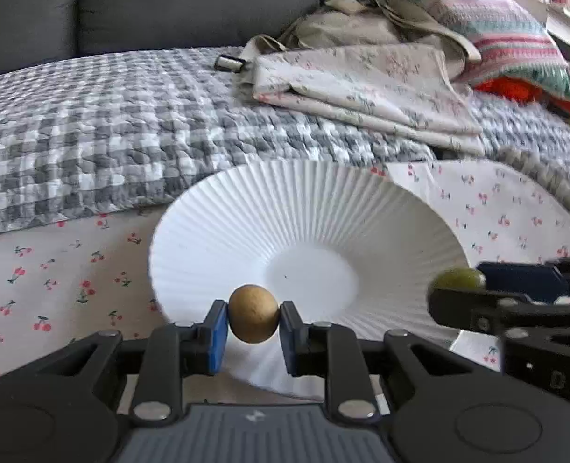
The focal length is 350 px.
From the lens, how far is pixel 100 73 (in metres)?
0.478

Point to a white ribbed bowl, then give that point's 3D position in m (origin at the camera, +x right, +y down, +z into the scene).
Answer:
(306, 212), at (0.017, -0.016, 0.288)

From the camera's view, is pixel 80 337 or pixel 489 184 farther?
pixel 489 184

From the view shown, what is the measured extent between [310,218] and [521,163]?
0.318 m

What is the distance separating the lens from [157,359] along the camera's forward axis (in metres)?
0.078

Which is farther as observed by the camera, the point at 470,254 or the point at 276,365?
the point at 470,254

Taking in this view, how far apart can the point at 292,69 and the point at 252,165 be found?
24.7cm

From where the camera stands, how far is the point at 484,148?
0.418 meters

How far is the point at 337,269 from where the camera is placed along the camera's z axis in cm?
26.0

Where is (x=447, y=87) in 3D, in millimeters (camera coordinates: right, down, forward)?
(254, -218, 460)

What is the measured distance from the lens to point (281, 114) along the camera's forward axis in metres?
0.361

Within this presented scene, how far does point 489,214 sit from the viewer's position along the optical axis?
12.84 inches

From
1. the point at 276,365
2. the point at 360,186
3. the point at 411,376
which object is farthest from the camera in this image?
the point at 360,186

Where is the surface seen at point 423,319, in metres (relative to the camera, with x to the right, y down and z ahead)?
(0.086, 0.054, 0.199)

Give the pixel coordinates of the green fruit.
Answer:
(457,278)

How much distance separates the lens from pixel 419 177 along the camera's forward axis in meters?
0.349

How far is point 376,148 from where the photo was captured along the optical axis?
36.1cm

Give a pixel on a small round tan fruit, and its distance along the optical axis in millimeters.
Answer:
[253, 313], 135 millimeters

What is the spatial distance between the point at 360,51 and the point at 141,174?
1.312 ft

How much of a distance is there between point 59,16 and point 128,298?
2.438 feet
